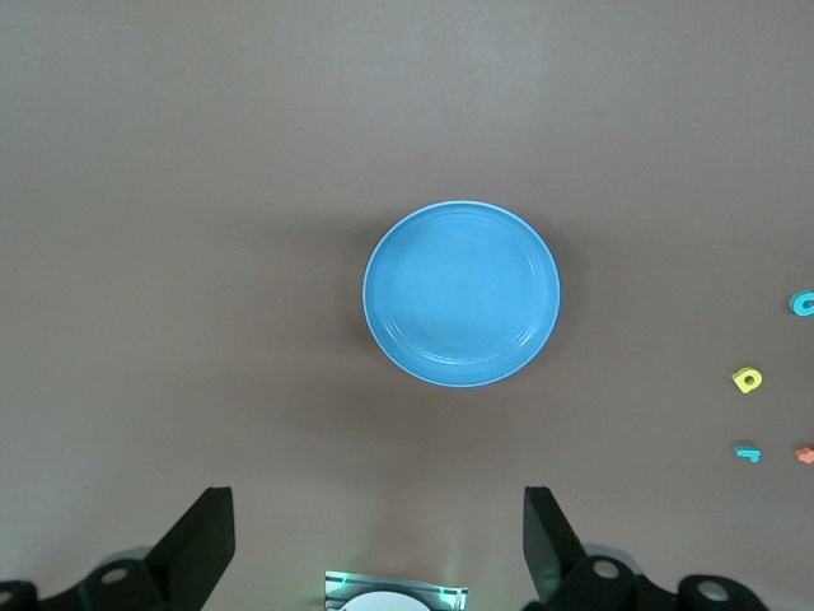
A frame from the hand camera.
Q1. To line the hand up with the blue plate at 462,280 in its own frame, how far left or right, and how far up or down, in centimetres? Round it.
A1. You'd move 6 cm right and 6 cm up.

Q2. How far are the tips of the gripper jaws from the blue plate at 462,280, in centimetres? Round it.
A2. About 36 cm from the blue plate at 462,280.

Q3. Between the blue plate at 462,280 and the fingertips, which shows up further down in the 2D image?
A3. The fingertips are further down in the 2D image.

